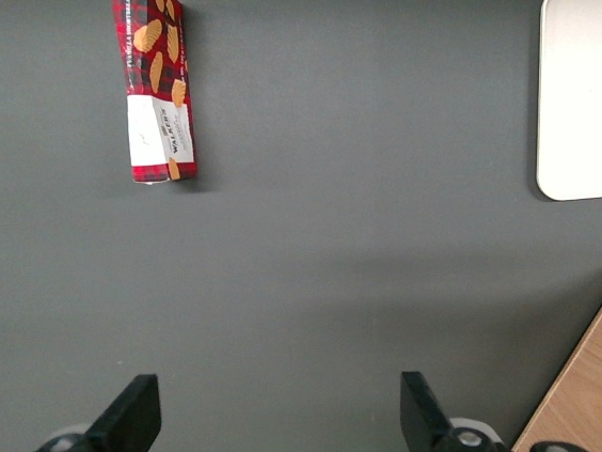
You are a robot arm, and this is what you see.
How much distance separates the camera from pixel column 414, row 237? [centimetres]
56.5cm.
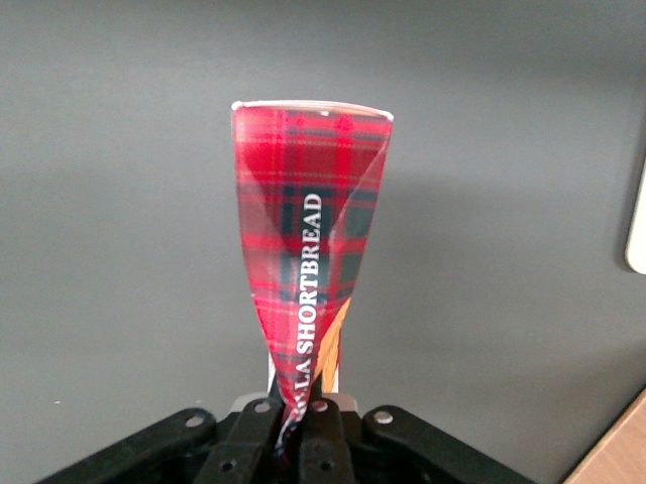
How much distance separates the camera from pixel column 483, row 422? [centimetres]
61.8cm.
